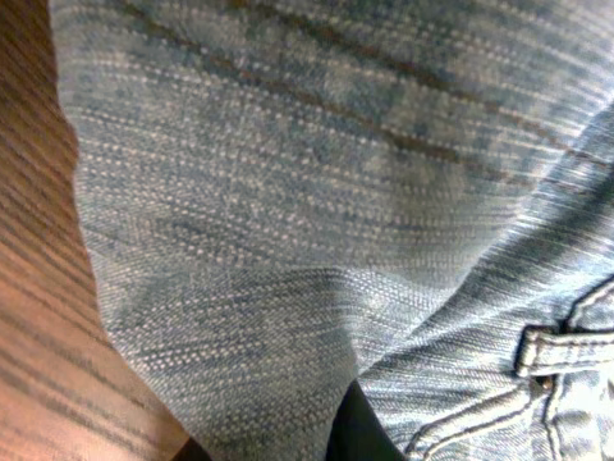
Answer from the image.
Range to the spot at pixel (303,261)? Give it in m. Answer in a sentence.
I'd say 0.087 m.
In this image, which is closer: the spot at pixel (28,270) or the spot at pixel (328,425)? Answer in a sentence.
The spot at pixel (328,425) sits closer.
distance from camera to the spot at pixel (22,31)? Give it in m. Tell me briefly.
0.078 m or so.
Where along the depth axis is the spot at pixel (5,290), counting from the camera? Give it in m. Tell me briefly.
About 0.088 m.
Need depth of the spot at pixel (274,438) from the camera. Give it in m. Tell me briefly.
0.074 m.
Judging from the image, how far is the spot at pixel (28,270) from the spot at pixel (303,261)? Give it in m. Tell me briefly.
Close to 0.061 m.
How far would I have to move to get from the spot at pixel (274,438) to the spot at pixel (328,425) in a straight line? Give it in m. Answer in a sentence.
I get 0.015 m.
